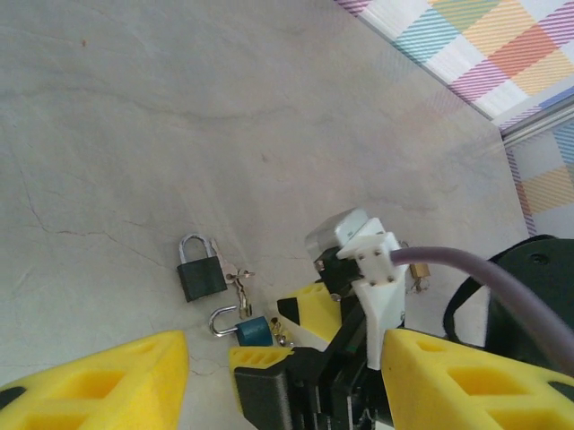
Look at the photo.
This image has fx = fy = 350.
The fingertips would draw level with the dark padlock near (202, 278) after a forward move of 0.148 metres.
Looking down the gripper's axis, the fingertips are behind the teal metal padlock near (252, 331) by 0.137 metres.
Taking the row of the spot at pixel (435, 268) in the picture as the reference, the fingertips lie below it.
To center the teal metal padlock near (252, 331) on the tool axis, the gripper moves 0.023 metres to the left and 0.127 metres down.
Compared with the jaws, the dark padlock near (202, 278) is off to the left.
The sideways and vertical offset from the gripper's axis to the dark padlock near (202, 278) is 0.060 metres to the left and 0.084 metres down.
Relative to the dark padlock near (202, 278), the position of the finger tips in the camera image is lower.
